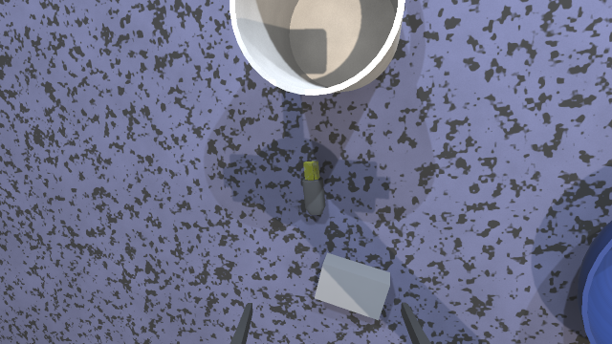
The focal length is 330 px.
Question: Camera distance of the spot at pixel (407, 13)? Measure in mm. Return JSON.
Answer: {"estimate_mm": 241}

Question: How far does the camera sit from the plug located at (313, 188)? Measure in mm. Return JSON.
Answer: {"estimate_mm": 279}

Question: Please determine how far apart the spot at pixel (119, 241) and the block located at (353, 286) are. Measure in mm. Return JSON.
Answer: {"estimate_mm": 264}

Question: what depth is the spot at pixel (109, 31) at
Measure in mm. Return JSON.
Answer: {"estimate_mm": 305}

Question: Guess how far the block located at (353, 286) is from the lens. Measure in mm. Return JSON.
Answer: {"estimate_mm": 286}

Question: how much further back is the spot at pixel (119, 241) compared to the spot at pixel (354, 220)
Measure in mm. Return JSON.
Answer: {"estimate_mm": 75}

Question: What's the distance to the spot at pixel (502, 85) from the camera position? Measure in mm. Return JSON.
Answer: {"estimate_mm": 238}

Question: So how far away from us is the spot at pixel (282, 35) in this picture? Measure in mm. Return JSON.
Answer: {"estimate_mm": 246}

